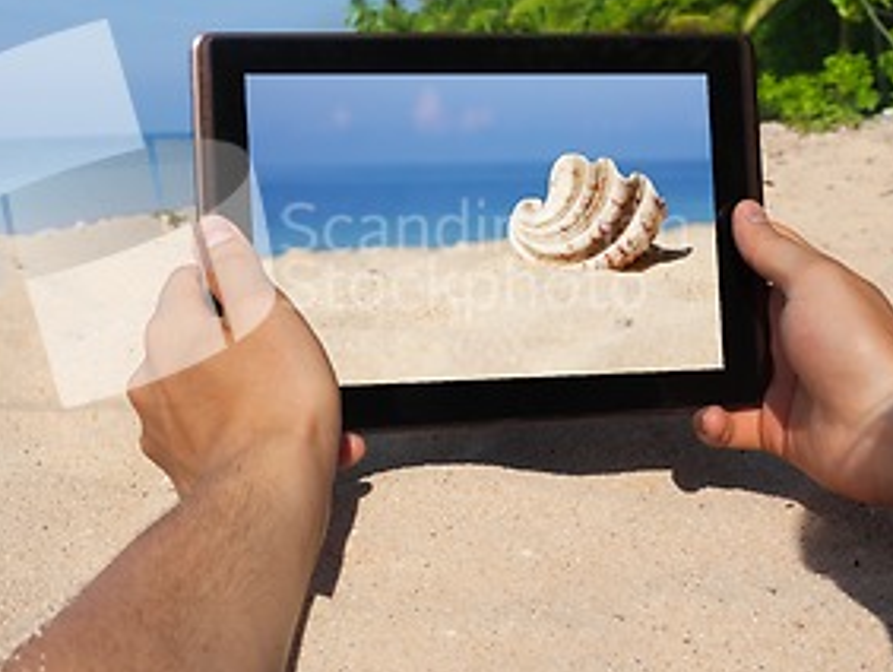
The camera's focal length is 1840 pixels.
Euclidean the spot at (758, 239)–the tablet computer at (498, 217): 115 millimetres
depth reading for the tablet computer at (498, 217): 831 millimetres
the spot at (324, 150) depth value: 796 millimetres
